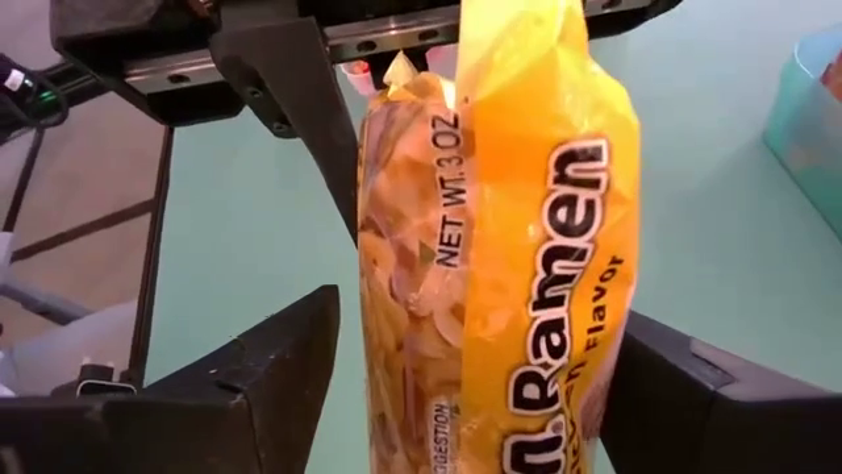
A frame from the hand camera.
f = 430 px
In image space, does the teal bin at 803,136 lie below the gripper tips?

No.

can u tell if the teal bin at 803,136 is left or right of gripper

Pretty sure it's right.

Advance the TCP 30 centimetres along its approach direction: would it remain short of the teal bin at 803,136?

No.

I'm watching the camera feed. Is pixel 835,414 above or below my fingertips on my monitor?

In the picture, pixel 835,414 is below the fingertips.

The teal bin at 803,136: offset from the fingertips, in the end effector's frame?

It's 21.4 centimetres right, 2.4 centimetres up and 15.8 centimetres forward in the gripper's frame.

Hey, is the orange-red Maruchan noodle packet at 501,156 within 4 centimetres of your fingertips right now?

No.

